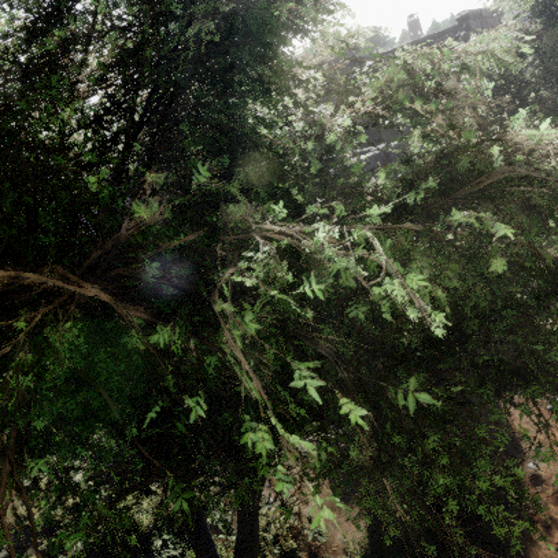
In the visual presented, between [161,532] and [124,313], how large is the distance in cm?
799

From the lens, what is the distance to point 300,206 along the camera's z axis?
16.3ft

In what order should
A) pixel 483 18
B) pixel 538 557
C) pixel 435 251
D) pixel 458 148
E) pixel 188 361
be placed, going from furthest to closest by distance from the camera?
pixel 483 18, pixel 538 557, pixel 458 148, pixel 435 251, pixel 188 361

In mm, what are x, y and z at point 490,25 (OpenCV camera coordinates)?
(8727, -10744, 18393)

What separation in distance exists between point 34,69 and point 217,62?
1455 millimetres

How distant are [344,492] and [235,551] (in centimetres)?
323

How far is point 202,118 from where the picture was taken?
3594 millimetres

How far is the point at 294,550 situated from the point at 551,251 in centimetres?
592

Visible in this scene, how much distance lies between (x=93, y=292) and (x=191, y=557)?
768cm

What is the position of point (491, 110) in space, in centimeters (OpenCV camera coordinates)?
(412, -340, 891)

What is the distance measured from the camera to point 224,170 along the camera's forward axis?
2.70 m

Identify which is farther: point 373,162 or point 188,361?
point 373,162

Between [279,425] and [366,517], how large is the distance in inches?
110

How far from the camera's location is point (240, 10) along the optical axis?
2830 millimetres

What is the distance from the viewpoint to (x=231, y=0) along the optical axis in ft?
9.19

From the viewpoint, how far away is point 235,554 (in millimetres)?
5871

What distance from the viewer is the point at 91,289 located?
1308mm

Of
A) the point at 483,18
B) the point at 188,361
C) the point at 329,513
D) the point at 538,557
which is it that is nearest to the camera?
the point at 329,513

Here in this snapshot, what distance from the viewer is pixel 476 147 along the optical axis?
2.60 meters

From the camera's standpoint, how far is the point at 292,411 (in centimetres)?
143

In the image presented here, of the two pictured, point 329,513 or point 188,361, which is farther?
point 188,361

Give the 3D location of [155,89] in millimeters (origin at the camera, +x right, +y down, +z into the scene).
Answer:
(-1060, -1630, 3453)

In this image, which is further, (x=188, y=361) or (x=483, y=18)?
(x=483, y=18)
